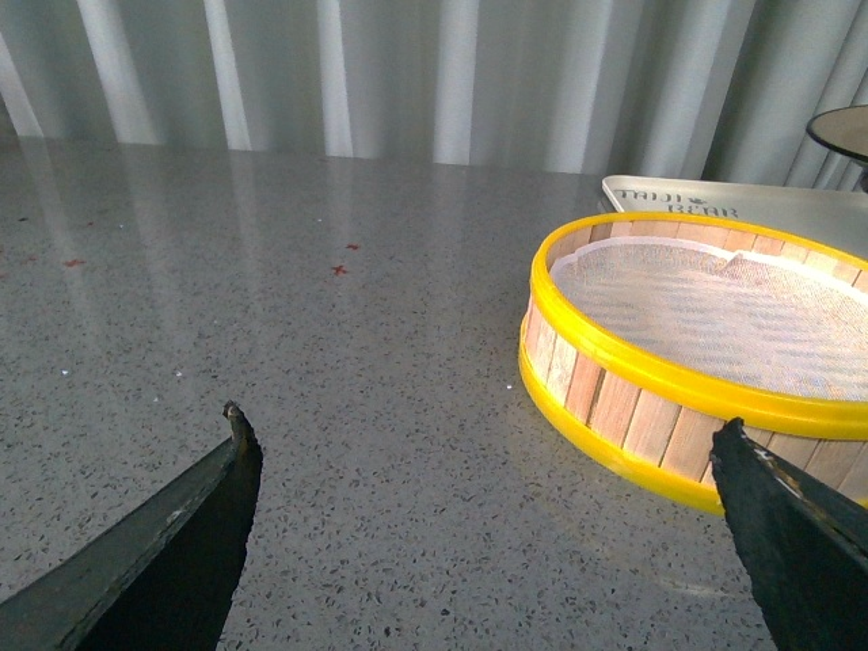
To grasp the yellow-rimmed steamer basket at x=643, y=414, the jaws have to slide right.
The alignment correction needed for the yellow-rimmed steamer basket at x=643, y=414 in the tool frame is 8.4 cm right and 8.1 cm down.
